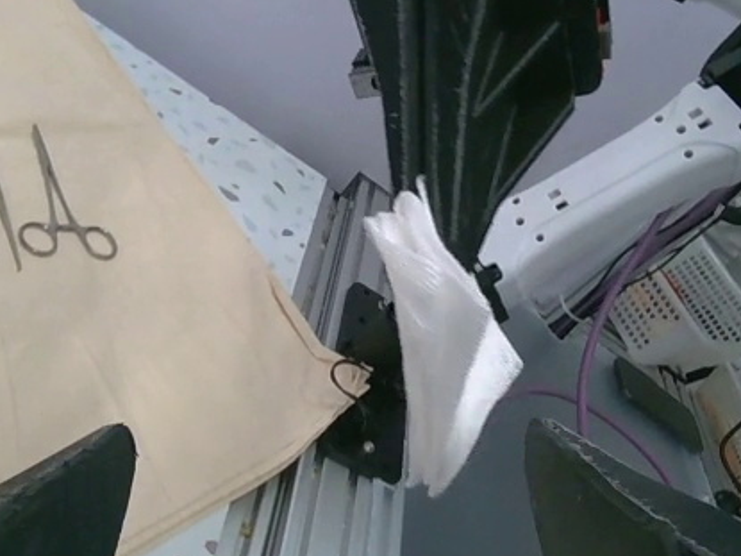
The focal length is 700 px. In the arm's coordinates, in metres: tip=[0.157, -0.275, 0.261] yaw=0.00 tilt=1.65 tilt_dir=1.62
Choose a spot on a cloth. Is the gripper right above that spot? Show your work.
Cloth: pixel (172, 338)
Going straight down, the gripper lands: below the image
Gap right in the image ≈ 0.020 m
Gap up in the image ≈ 0.250 m
Image right, in the arm's axes = (cos(yaw), sin(yaw)) = (cos(0.00), sin(0.00)) = (1.000, 0.000)
Image up, in the arm's axes = (-sin(yaw), cos(yaw)) = (0.000, 1.000)
Move = gap right × image right + gap up × image up = 0.020 × (1.000, 0.000) + 0.250 × (0.000, 1.000) = (0.020, 0.250) m
New position = tip + move = (0.157, -0.275) + (0.020, 0.250) = (0.177, -0.025) m
Length of the move = √(0.020² + 0.250²) = 0.251 m
Lined up (within 0.02 m)? 0.251 ≥ 0.02, so no
